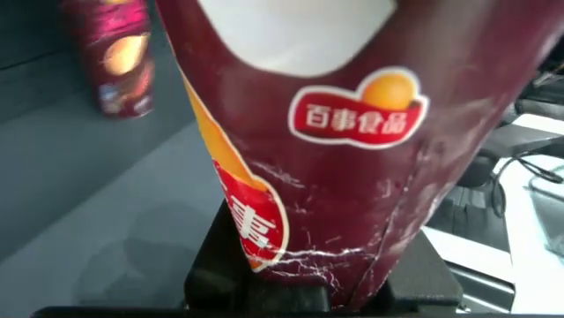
Tell me if the spot at (179, 180) is nearer to the camera than 20 cm. (yes/no) Answer: no
What's the 3D distance the spot at (33, 34) to the spot at (179, 180)? Answer: Roughly 21.8 cm.
How far are the spot at (278, 282) and the spot at (154, 237) from each other? Answer: Best guess: 23.9 cm.
